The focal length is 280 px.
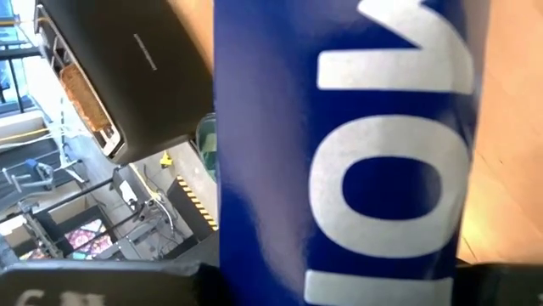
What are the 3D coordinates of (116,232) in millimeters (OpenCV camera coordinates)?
(-1769, 862, 3062)

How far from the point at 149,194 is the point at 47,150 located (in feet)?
6.559

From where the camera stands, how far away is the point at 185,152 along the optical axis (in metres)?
2.235

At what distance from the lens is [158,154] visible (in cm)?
252.3

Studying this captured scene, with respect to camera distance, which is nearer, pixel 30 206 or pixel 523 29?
pixel 523 29

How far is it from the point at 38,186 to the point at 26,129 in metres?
0.759

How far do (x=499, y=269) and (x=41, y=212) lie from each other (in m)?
3.456

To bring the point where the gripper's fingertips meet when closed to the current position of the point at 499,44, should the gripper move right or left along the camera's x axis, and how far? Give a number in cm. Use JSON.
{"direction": "right", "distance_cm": 18.2}

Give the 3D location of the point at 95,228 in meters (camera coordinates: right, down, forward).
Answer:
(-2.004, 0.813, 3.051)

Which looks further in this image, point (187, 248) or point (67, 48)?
point (187, 248)

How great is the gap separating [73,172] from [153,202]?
72.22 inches

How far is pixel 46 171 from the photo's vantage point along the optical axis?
3.715 m

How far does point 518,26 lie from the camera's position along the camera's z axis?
0.221 meters

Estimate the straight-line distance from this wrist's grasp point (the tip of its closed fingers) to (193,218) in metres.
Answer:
2.730

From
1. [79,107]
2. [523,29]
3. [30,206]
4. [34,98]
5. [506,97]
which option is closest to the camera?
[523,29]

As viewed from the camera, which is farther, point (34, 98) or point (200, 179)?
point (34, 98)

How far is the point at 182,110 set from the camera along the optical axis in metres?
0.401

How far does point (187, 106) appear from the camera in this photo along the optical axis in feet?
1.331

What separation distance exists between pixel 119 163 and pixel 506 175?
492mm

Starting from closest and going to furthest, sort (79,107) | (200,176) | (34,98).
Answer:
1. (79,107)
2. (200,176)
3. (34,98)

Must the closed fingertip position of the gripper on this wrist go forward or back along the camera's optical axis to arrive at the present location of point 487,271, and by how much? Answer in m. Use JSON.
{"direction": "back", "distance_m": 0.073}

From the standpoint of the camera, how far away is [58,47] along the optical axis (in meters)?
0.354

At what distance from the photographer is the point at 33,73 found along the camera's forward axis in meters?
3.322

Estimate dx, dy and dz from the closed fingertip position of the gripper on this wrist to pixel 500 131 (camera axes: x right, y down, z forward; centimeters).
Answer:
(20.3, -4.2, 14.6)

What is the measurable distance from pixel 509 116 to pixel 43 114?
190.00 inches

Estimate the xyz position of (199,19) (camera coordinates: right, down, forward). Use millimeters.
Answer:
(-117, -213, 429)

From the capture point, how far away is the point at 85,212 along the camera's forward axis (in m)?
3.167
